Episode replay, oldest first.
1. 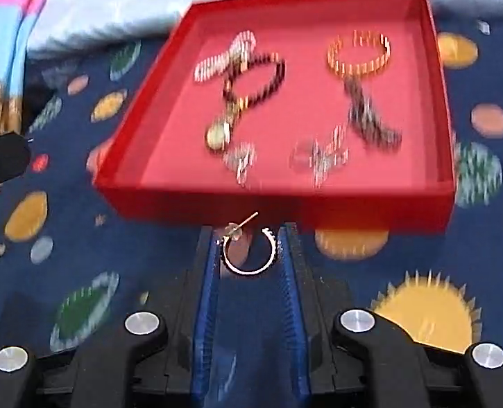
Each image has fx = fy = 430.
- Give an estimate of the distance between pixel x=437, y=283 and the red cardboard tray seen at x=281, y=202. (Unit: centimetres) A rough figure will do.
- around 11 centimetres
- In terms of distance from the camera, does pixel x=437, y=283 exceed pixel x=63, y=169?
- no
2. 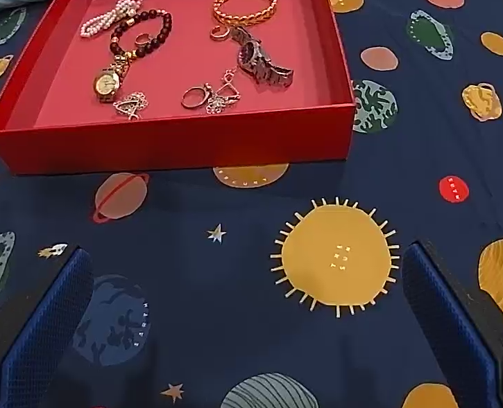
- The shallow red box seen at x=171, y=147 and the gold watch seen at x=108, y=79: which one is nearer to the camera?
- the shallow red box
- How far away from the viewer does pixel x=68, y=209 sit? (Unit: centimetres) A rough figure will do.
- around 27 centimetres
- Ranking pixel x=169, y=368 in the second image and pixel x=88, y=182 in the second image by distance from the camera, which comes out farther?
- pixel x=88, y=182 in the second image
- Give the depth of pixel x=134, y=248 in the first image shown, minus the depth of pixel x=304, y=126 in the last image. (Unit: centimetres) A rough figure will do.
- 7 centimetres
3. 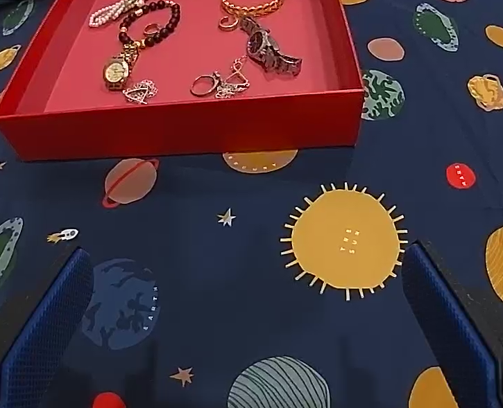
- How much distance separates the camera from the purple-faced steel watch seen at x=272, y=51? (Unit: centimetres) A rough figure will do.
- around 31 centimetres
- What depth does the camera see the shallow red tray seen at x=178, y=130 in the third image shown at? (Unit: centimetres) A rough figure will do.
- around 26 centimetres
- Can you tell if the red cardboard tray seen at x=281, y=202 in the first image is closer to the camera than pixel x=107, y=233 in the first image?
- yes
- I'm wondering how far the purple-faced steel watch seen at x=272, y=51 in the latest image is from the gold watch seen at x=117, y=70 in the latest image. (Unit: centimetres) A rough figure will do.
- around 12 centimetres
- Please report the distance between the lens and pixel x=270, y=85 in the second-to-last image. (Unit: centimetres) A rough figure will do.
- around 31 centimetres
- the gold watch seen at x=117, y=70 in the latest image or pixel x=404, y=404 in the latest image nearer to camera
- pixel x=404, y=404 in the latest image
